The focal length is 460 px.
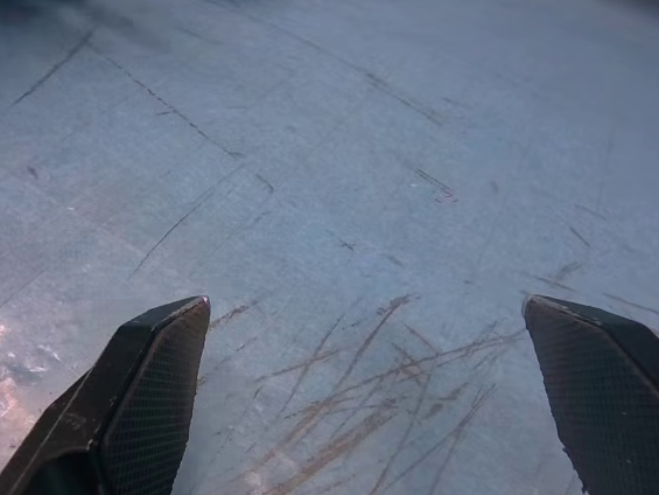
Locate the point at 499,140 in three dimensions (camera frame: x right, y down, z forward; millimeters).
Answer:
(80, -50, 221)

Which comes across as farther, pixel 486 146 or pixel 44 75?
pixel 486 146

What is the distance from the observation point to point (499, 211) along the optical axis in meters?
0.19

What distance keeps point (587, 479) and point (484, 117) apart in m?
0.19

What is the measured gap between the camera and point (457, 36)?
0.28 m

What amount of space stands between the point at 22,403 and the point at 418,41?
0.843ft

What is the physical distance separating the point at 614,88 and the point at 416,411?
0.27m

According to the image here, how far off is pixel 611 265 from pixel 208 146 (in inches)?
6.46

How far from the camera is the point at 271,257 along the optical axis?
148mm

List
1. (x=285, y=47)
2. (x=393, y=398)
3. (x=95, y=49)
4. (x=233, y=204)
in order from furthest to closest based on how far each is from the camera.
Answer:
(x=285, y=47) > (x=95, y=49) > (x=233, y=204) > (x=393, y=398)

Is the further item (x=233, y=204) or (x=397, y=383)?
(x=233, y=204)

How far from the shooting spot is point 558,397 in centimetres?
9.0

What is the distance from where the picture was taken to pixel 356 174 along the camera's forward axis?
0.18 metres

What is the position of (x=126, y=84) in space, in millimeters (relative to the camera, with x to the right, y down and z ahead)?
(-83, -66, 186)

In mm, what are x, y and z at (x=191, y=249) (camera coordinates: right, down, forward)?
(-43, 1, 143)

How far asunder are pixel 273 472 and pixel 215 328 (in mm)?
41

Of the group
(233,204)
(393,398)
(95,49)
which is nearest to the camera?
(393,398)

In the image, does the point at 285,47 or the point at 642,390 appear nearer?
the point at 642,390

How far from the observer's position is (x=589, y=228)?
0.20m

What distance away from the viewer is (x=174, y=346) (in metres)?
0.08

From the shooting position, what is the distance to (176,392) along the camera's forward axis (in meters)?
0.08

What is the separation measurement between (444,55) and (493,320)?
17.4cm

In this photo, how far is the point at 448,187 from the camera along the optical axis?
0.19m
